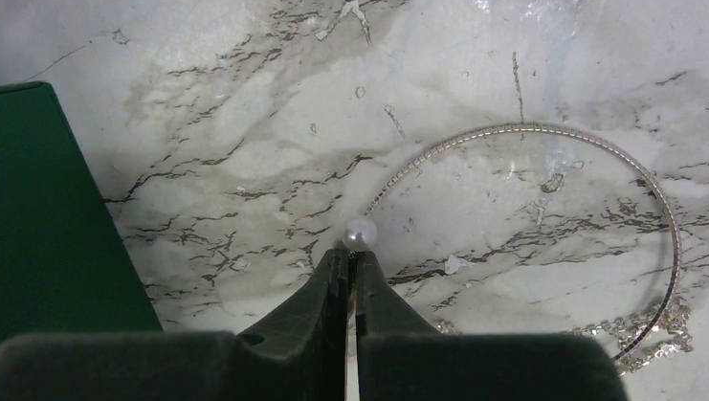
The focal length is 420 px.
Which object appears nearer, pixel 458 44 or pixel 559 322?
pixel 458 44

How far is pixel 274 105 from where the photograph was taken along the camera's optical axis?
0.133 metres

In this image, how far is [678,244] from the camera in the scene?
0.138 m

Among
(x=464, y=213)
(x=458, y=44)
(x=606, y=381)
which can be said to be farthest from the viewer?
(x=464, y=213)

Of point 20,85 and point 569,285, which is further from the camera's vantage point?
point 569,285

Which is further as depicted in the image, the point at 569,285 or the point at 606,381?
the point at 569,285

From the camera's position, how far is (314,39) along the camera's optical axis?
0.406 feet

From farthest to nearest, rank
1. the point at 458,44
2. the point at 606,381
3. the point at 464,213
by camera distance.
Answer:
1. the point at 464,213
2. the point at 458,44
3. the point at 606,381

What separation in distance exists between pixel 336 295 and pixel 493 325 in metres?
0.084

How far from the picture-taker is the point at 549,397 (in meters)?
0.030

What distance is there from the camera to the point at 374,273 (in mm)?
116

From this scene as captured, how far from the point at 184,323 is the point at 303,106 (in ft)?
0.342

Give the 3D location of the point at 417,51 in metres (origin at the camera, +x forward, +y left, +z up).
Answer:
(0.123, -0.019, 0.044)

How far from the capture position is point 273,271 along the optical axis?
15.7 cm

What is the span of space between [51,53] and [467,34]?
128 millimetres

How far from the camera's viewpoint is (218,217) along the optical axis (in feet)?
0.492

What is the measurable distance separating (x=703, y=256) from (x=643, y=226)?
2.6cm

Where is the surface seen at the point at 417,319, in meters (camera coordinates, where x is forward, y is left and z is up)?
(0.083, -0.013, -0.024)

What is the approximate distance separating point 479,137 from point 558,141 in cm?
2.5

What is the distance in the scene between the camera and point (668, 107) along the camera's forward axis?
0.401 feet

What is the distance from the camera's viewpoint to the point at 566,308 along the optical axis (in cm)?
15.3

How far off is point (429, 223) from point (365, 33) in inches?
2.57

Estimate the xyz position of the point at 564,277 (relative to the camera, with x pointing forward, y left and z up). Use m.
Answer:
(0.148, -0.077, -0.028)
